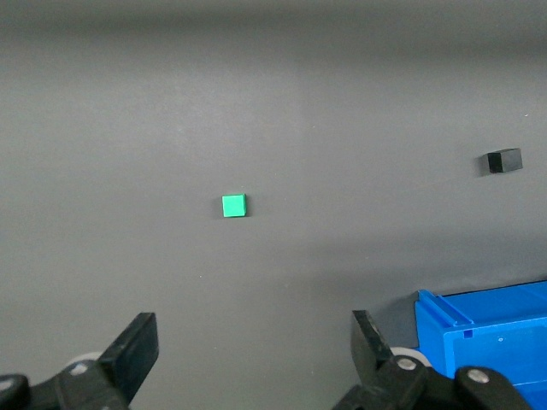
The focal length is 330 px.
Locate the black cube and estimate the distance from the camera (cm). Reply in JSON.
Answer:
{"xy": [503, 161], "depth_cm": 57.9}

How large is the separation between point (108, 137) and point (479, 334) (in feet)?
2.223

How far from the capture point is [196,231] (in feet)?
1.988

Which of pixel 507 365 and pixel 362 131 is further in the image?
pixel 507 365

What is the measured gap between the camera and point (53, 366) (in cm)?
63.6

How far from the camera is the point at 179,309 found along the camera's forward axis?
62.4cm

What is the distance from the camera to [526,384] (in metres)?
0.641

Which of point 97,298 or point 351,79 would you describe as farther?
point 97,298

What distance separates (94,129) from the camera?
582 millimetres

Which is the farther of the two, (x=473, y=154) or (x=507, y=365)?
(x=507, y=365)

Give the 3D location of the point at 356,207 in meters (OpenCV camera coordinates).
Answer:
(0.147, -0.001, 0.603)

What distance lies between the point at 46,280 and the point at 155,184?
27.9 centimetres

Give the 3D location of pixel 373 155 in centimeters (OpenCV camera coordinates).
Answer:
(17.3, -9.4, 59.1)

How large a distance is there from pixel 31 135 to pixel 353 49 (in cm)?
58.6

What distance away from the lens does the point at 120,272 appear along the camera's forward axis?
614mm

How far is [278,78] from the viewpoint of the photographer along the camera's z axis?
0.573 metres

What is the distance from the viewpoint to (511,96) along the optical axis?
57.9cm

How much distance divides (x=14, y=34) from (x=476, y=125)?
81.5cm
